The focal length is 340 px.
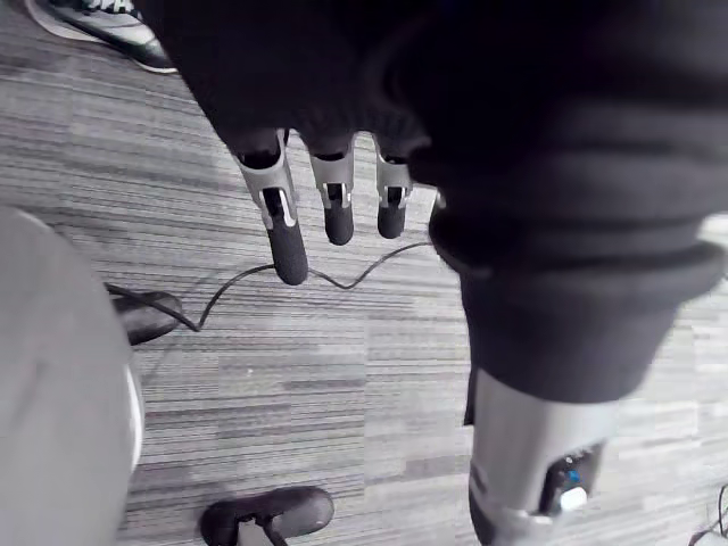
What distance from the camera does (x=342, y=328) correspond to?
66.1 centimetres

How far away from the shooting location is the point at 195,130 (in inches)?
23.40

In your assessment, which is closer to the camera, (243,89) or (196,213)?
(243,89)

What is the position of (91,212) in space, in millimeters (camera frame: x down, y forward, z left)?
(-109, 521, 428)

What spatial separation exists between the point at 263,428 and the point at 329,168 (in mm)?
553

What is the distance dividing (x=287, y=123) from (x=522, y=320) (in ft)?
0.243

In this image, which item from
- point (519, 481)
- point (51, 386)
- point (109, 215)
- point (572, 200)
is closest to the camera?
point (572, 200)

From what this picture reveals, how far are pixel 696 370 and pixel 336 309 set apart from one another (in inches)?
44.56

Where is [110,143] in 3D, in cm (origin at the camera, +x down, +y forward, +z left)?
(-22.1, 54.1, 41.4)

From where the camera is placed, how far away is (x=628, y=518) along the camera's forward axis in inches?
34.24

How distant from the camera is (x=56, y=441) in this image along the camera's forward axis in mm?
167

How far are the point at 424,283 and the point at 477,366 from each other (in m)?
0.654

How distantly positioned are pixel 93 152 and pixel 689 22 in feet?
2.297

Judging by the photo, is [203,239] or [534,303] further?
[203,239]

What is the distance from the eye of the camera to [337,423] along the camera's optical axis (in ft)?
2.092

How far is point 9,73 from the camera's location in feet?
1.637

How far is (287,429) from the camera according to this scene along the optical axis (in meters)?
0.604

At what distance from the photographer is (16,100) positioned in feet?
1.641

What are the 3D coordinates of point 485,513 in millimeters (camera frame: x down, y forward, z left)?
(64, 96, -31)

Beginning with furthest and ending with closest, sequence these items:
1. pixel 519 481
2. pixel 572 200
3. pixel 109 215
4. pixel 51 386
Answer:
pixel 109 215 → pixel 51 386 → pixel 519 481 → pixel 572 200

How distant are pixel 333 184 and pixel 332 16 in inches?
4.00

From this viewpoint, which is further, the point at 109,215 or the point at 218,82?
the point at 109,215

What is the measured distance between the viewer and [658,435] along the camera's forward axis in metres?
0.941
